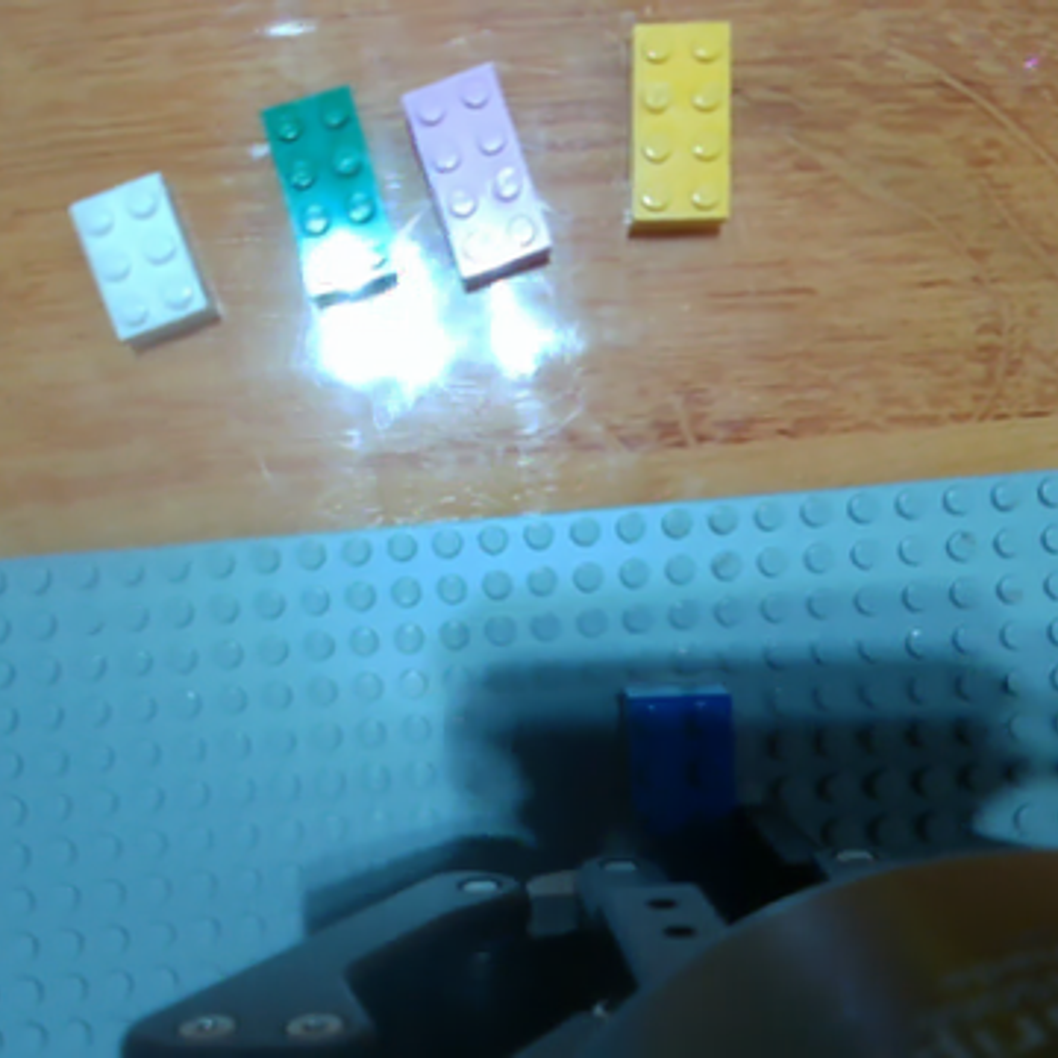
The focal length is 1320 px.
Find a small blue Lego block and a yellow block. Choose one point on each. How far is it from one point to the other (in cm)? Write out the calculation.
Small blue Lego block: at (683, 739), depth ≈ 22.4 cm
Yellow block: at (683, 48), depth ≈ 22.4 cm
Offset in the image plane ≈ 11.6 cm
Depth offset = 22.4 - 22.4 = 0.0 cm
Straight-line distance = √(offset in the image plane² + depth offset²) = √(11.6² + 0.0²) = 11.6 cm
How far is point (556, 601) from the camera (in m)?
0.231
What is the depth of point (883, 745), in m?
0.229
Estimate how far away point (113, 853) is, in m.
0.233
